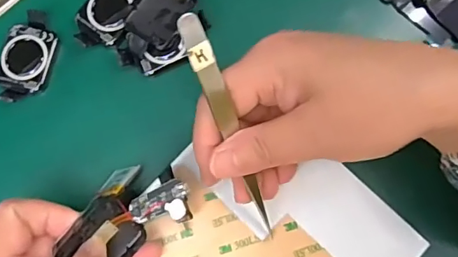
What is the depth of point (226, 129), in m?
0.23
